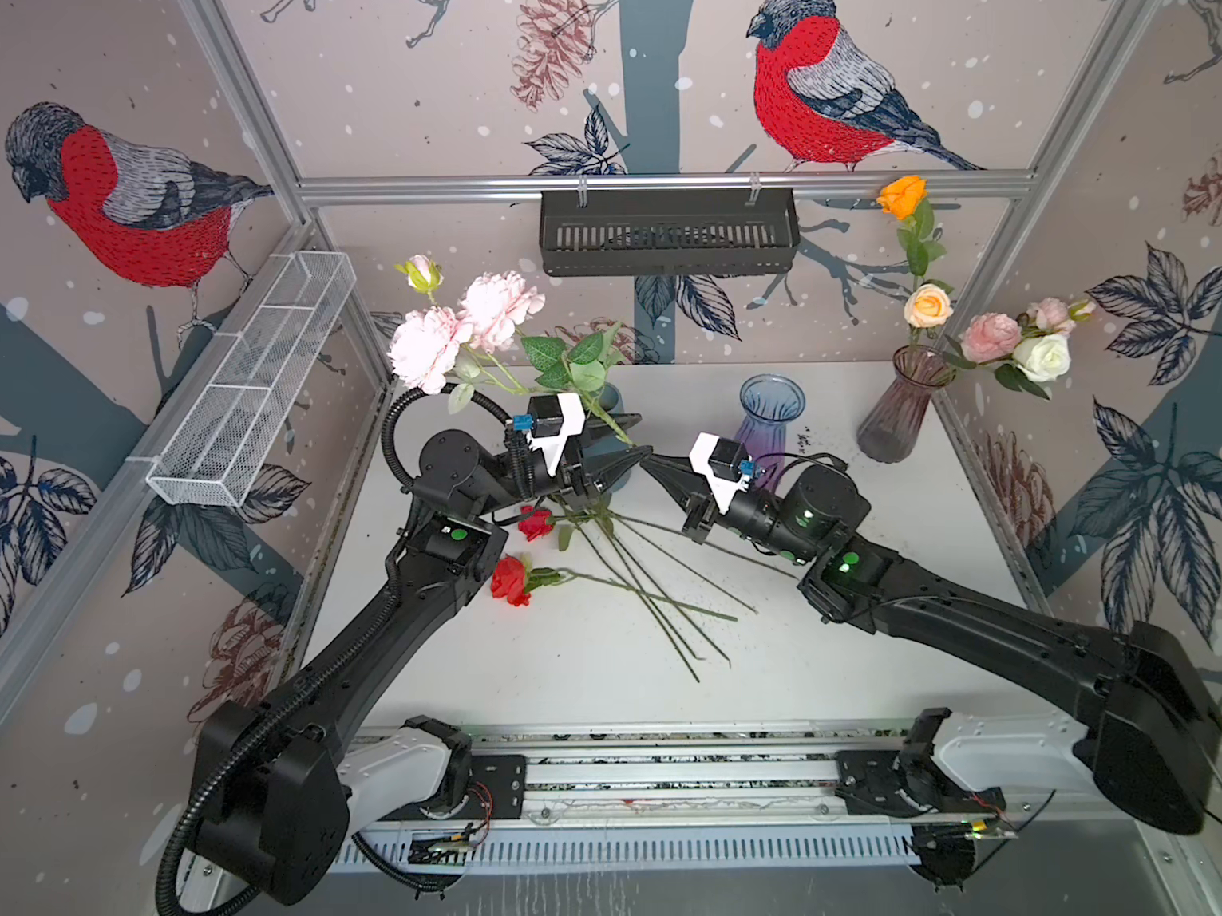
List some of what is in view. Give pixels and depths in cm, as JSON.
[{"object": "mauve glass vase", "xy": [887, 432], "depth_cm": 106.2}, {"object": "orange rose stem", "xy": [903, 196], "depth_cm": 90.5}, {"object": "pink carnation stem", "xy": [992, 337], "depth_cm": 82.9}, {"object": "white rose stem", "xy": [1038, 360], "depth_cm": 66.8}, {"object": "black hanging wire basket", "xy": [616, 237], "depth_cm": 109.6}, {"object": "white wire mesh basket", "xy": [294, 302], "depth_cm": 91.9}]
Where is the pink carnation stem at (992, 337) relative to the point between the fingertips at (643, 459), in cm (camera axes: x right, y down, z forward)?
50.2, -16.2, 17.5
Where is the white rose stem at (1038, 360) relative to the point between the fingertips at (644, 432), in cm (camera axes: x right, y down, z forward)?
45.4, -8.3, 4.2
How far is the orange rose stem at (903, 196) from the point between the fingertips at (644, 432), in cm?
61.4
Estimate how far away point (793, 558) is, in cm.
60.6
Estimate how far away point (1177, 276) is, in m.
0.707
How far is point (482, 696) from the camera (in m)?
0.833
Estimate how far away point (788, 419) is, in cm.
88.8
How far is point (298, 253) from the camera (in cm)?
93.2
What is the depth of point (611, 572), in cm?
94.1
